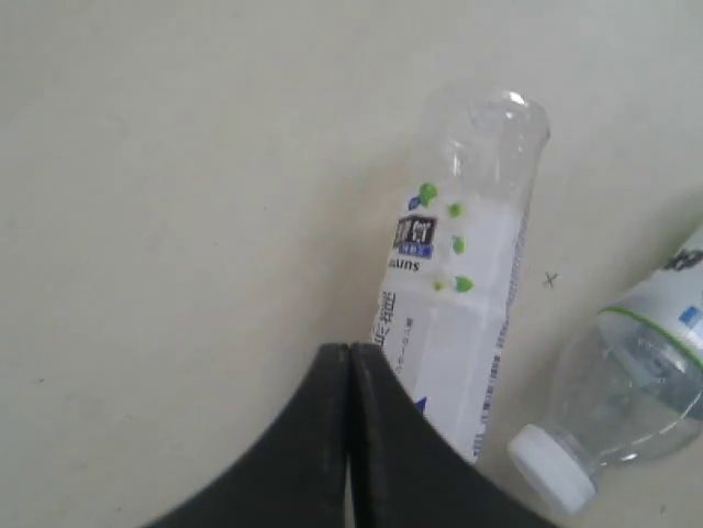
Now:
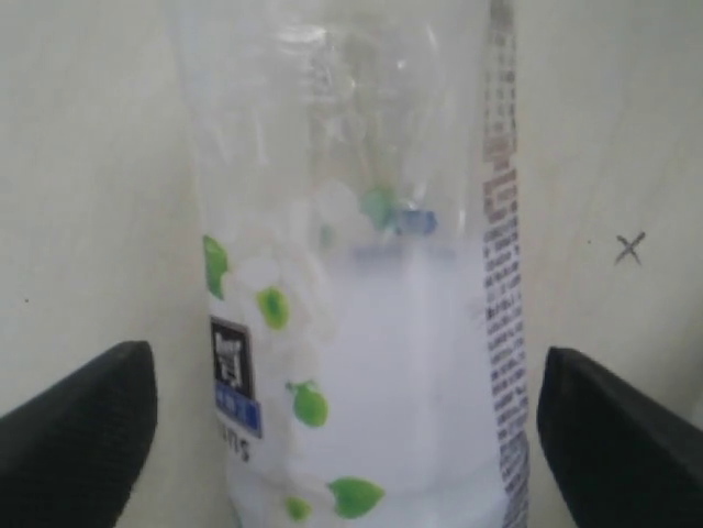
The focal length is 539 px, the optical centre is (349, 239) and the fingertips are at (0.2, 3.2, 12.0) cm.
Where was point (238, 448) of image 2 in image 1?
[412, 267]
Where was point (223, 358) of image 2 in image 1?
[415, 231]
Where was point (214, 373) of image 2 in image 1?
[406, 239]
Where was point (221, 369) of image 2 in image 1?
[412, 236]
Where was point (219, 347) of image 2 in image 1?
[415, 226]
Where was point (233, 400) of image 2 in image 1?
[415, 247]
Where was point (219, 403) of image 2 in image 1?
[403, 251]
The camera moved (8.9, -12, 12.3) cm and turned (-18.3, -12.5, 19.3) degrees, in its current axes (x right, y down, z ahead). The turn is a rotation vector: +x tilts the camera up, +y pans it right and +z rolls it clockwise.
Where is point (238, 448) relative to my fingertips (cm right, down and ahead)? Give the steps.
Same point in image 1: (412, 267)
Lens distortion: small
Without the rotation = (412, 267) rotated by (18.3, 12.5, -19.3) degrees = (516, 44)
Disparity in y = 44 − 448 = -404 px
Pixels from centre = 44 − 239 = -195 px
Depth = (focal length × move down − pixels from centre × move ahead) ÷ disparity = (539 × (-12) − (-195) × 12.3) ÷ (-404) = (-6468 − (-2398.5)) ÷ (-404) = -4069.5 ÷ (-404) = 10.1 cm
Right of the camera = (x − centre x) × depth ÷ focal length = (238 − 349) × 10.1 ÷ 539 = -2.1 cm
Down from the camera = (y − centre y) × depth ÷ focal length = (448 − 239) × 10.1 ÷ 539 = 3.9 cm
Offset = (right, down, depth) − fingertips = (-2.1, 3.9, 10.1) − (0.2, 3.2, 12.0) = (-2.3, 0.7, -1.9) cm
Between the fingers? maybe
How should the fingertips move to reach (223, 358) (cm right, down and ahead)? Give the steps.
Same point in image 1: (415, 231)
Lens distortion: small
Without the rotation = (415, 231) rotated by (18.3, 12.5, -19.3) degrees = (509, 3)
Disparity in y = 3 − 358 = -355 px
Pixels from centre = 3 − 239 = -236 px
Depth = (focal length × move down − pixels from centre × move ahead) ÷ disparity = (539 × (-12) − (-236) × 12.3) ÷ (-355) = (-6468 − (-2902.8)) ÷ (-355) = -3565.2 ÷ (-355) = 10.0 cm
Right of the camera = (x − centre x) × depth ÷ focal length = (223 − 349) × 10.0 ÷ 539 = -2.3 cm
Down from the camera = (y − centre y) × depth ÷ focal length = (358 − 239) × 10.0 ÷ 539 = 2.2 cm
Offset = (right, down, depth) − fingertips = (-2.3, 2.2, 10.0) − (0.2, 3.2, 12.0) = (-2.5, -1.0, -2.0) cm
Between the fingers? maybe
